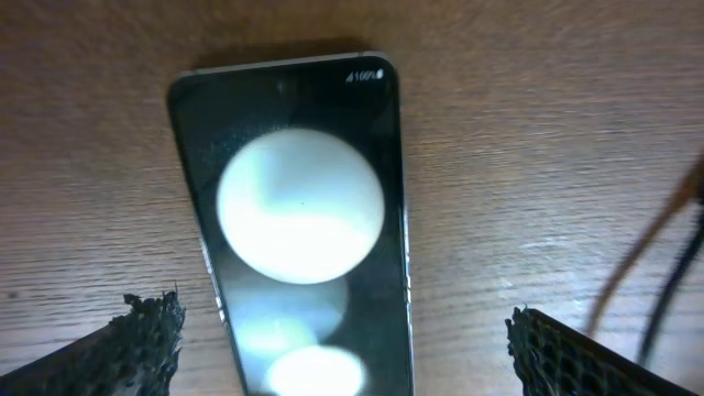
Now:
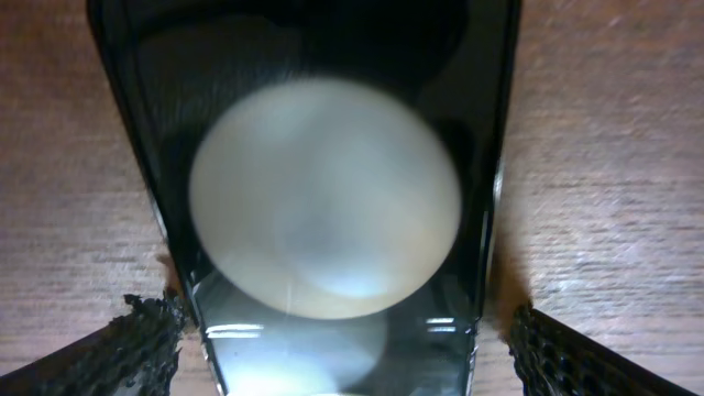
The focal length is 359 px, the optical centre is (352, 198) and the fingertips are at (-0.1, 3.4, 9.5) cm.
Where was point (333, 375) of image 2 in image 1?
[313, 329]
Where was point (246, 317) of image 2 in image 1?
[253, 286]
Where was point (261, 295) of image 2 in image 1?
[262, 268]
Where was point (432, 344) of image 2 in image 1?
[379, 300]
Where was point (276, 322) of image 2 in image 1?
[273, 289]
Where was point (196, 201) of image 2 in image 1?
[221, 204]
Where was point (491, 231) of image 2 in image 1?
[403, 214]
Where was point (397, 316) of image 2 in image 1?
[356, 282]
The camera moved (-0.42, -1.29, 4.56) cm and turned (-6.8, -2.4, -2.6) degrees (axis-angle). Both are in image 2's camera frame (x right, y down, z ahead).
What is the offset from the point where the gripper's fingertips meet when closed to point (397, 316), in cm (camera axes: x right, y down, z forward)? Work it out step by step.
Same point in image 1: (356, 282)
Lens distortion: small
Without the rotation = (356, 282) rotated by (6.8, 2.4, 2.6) degrees = (368, 239)
Disparity in y = 239 − 316 = -77 px
Pixels from centre = 239 − 198 = 41 px
Depth = (focal length × move down − pixels from centre × move ahead) / disparity = (359 × (-1.29) − 41 × 4.56) / (-77) = (-463.11 − 186.96) / (-77) = -650.07 / (-77) = 8.4 cm
Right of the camera = (x − centre x) × depth / focal length = (397 − 352) × 8.4 / 359 = 1.1 cm
Down from the camera = (y − centre y) × depth / focal length = (316 − 198) × 8.4 / 359 = 2.8 cm
From the fingertips = (right, down, depth) − fingertips = (1.1, 2.8, 8.4) − (-0.1, 3.4, 9.5) = (1.2, -0.6, -1.1) cm
Would the fingertips close on that exact spot? maybe
